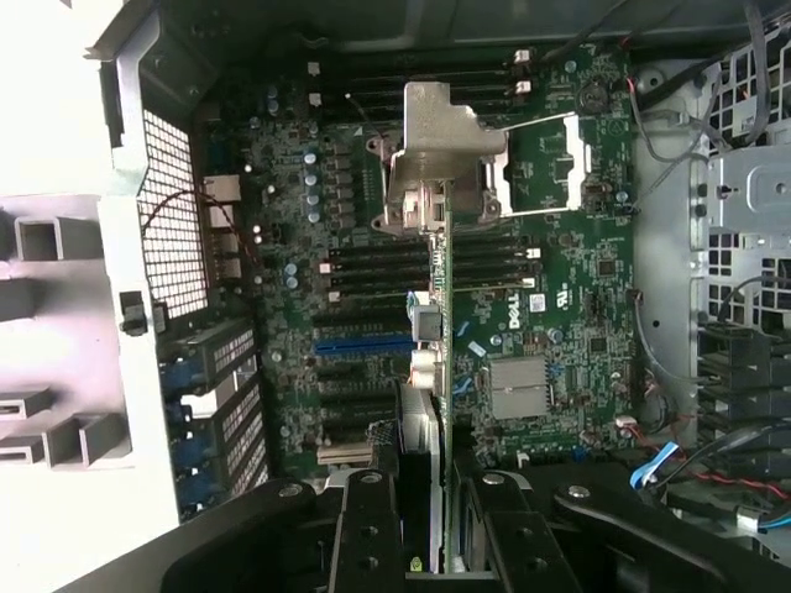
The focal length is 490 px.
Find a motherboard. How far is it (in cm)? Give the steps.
Pixel: (539, 340)
Edges: (243, 271), (632, 250)
Apparent span = sqrt((632 - 243)**2 + (271 - 250)**2) = 390 px
Real span ~ 28.8 cm
Depth = focal length * real span / apparent span = 490 * 28.8 / 390 = 36.2 cm
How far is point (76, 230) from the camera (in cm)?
34.4
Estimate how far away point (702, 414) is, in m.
0.332
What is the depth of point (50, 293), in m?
0.368
